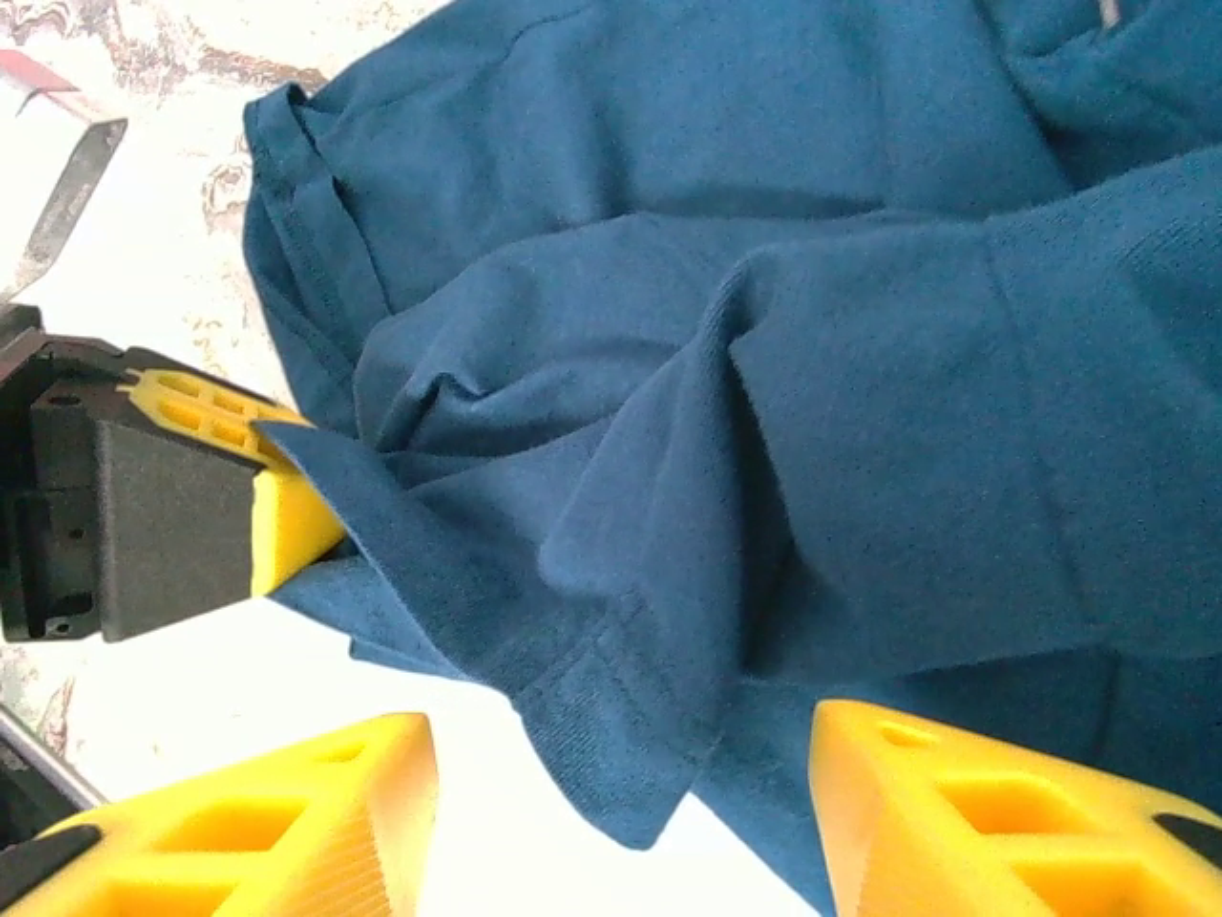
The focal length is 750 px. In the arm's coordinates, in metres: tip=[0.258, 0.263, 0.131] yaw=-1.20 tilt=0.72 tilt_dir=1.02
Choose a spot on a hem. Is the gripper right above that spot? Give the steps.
Hem: pixel (592, 736)
Going straight down, the gripper lands at: (703, 698)
Offset right in the picture ≈ -0.019 m
Offset up in the picture ≈ -0.007 m
Picture right, in the arm's axes = (cos(yaw), sin(yaw)) = (cos(-1.20), sin(-1.20)) = (0.362, -0.932)
Picture up, in the arm's axes = (-sin(yaw), cos(yaw)) = (0.932, 0.362)
Move = offset right × picture right + offset up × picture up = -0.019 × (0.362, -0.932) + (-0.007) × (0.932, 0.362) = (-0.013, 0.015) m
Target = tip + move = (0.258, 0.263) + (-0.013, 0.015) = (0.245, 0.278) m
Distance to move = √((-0.013)² + 0.015²) = 0.01985 m
Lined up (within 0.02 m)? 0.01985 < 0.02, so yes
